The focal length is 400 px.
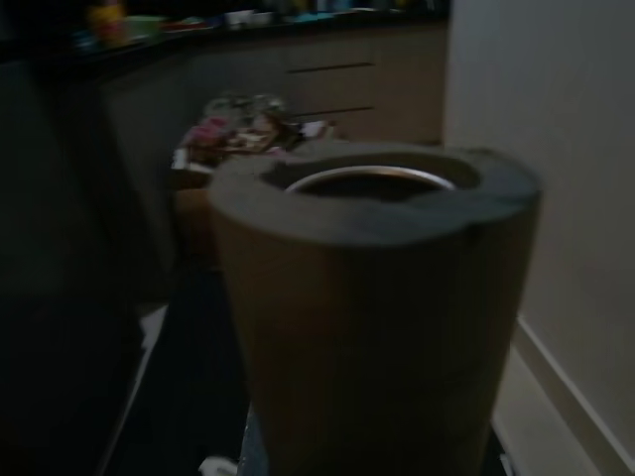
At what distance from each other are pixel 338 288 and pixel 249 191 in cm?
2.7

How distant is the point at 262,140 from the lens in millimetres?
1471

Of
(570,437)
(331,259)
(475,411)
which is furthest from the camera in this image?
(570,437)

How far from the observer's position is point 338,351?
0.226 feet

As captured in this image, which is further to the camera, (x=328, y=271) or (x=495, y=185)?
(x=495, y=185)

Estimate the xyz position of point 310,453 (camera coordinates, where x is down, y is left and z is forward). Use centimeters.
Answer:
(4.5, 0.1, 8.2)

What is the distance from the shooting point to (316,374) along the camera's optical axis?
0.07 meters

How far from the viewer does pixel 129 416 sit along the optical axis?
0.98 m

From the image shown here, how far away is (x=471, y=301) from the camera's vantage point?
0.07 metres

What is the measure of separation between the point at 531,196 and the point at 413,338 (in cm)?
3.9

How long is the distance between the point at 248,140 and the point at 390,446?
1442 mm

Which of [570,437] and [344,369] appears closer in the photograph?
[344,369]

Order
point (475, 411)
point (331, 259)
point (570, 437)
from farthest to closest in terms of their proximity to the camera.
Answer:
point (570, 437)
point (475, 411)
point (331, 259)

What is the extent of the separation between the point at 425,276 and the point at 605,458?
36.51 inches

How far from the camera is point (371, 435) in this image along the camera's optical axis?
0.08 metres

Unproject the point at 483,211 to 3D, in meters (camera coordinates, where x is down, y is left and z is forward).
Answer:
(-0.004, -0.028, 0.069)

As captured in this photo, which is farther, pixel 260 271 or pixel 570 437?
pixel 570 437

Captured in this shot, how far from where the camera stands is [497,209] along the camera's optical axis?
0.07 meters

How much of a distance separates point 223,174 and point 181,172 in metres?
1.35

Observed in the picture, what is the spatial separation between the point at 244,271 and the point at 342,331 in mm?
20

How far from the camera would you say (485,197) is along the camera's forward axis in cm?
7.6

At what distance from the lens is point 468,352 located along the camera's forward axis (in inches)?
2.86

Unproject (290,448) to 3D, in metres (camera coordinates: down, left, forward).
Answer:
(0.045, 0.006, 0.084)
